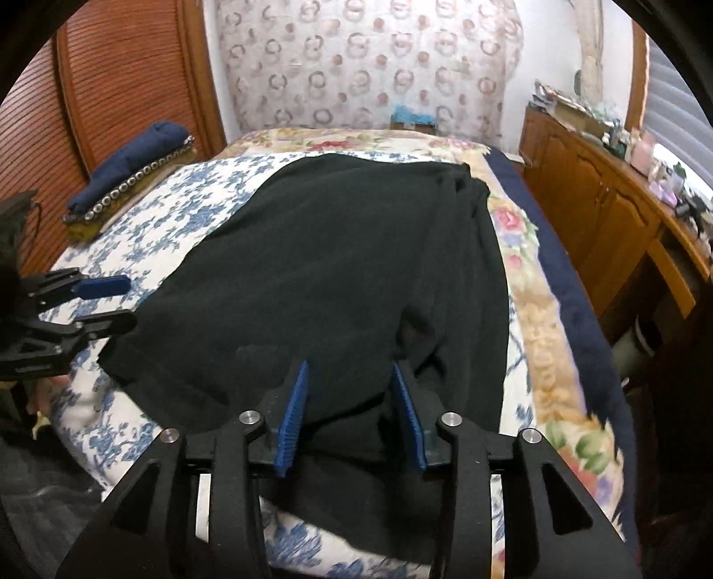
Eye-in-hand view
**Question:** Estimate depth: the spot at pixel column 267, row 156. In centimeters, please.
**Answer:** 41cm

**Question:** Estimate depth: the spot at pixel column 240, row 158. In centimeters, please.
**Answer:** 41cm

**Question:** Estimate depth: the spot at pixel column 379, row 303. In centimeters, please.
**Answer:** 17cm

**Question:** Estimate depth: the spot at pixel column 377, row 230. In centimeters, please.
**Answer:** 21cm

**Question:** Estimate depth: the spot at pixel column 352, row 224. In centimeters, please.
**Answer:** 22cm

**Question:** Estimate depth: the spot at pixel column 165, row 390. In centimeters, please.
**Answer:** 15cm

